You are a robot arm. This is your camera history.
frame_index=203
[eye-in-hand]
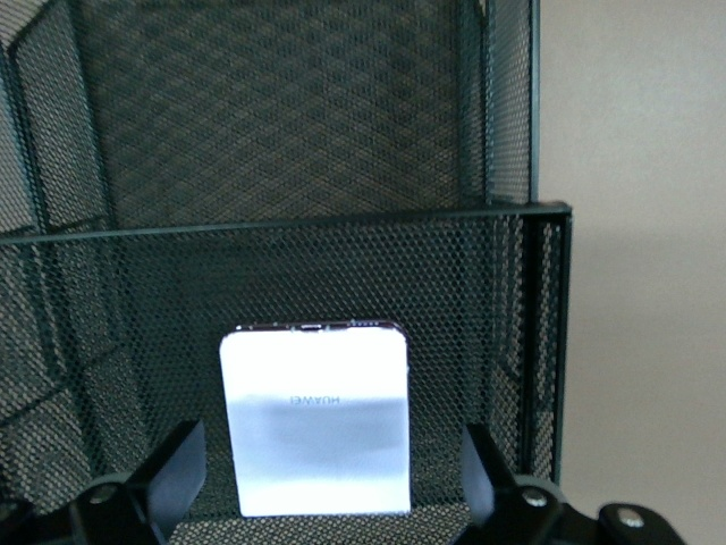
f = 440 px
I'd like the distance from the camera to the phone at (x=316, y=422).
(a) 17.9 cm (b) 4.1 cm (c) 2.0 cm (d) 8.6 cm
(a) 17.9 cm
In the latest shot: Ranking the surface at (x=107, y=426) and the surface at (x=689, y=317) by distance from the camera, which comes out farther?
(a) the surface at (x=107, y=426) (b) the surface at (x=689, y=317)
(b) the surface at (x=689, y=317)
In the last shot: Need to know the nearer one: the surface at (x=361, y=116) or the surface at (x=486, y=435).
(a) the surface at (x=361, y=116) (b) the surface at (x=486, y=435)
(b) the surface at (x=486, y=435)
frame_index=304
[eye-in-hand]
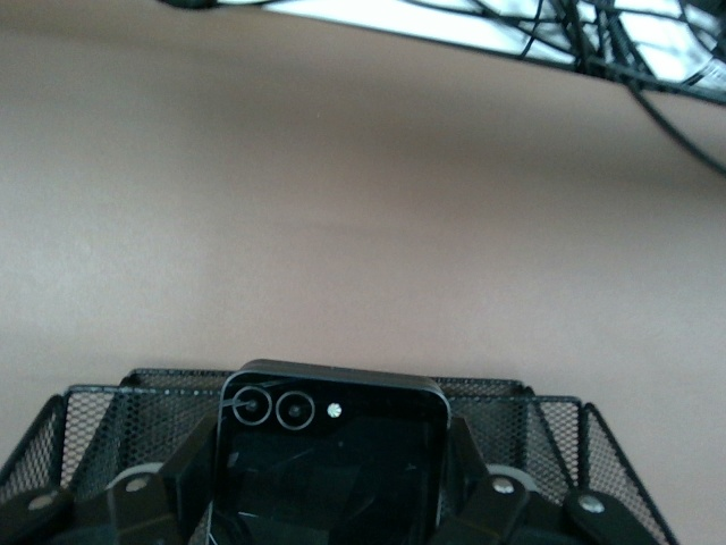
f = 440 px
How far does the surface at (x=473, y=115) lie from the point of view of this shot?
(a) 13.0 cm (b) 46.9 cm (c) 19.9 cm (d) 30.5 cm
(d) 30.5 cm
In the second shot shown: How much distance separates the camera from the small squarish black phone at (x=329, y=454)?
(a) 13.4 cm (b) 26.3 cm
(a) 13.4 cm
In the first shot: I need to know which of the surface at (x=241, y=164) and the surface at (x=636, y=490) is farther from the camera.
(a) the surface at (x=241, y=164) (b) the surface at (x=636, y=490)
(b) the surface at (x=636, y=490)
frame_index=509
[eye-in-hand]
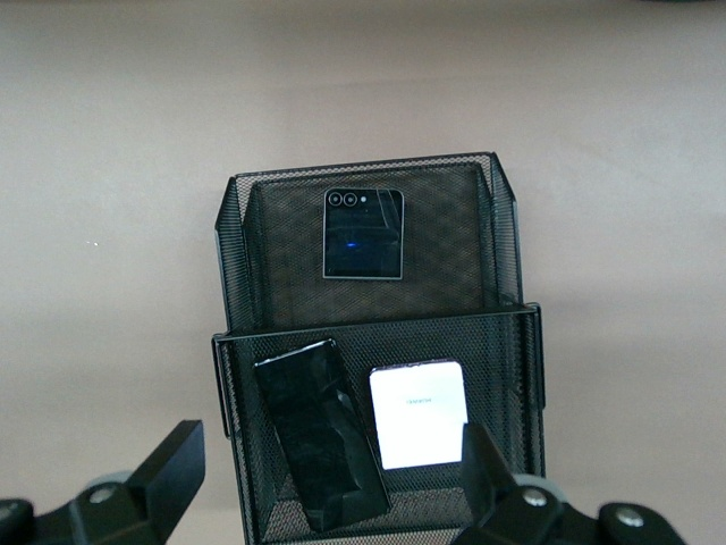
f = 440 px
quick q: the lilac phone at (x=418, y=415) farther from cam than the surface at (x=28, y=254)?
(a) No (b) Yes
(a) No
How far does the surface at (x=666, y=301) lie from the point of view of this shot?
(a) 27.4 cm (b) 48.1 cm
(b) 48.1 cm
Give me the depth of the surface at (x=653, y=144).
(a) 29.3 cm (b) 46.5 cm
(b) 46.5 cm
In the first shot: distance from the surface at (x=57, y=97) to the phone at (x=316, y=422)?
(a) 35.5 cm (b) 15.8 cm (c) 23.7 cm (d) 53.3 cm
(c) 23.7 cm
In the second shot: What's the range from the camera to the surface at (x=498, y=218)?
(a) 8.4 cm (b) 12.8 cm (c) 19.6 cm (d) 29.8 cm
(d) 29.8 cm
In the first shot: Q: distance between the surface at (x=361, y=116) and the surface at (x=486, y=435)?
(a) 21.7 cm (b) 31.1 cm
(a) 21.7 cm
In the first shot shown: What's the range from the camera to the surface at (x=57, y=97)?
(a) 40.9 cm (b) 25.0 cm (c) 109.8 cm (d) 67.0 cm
(b) 25.0 cm
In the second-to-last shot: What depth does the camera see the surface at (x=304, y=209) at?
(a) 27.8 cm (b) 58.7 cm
(a) 27.8 cm
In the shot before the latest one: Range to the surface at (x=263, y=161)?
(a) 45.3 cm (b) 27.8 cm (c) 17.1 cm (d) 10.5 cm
(b) 27.8 cm
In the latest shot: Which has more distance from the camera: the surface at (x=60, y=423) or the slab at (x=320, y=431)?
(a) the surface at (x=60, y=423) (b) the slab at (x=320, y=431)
(a) the surface at (x=60, y=423)
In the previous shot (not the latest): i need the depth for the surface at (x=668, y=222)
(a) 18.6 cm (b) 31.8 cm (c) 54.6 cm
(b) 31.8 cm
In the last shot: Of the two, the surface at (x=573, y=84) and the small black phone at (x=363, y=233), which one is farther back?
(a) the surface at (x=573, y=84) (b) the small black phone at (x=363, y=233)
(a) the surface at (x=573, y=84)
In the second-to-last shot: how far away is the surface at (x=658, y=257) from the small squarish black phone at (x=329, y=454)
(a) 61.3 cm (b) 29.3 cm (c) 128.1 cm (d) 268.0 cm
(b) 29.3 cm
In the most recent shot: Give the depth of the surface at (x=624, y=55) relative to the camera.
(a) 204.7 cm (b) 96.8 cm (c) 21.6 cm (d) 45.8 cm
(d) 45.8 cm
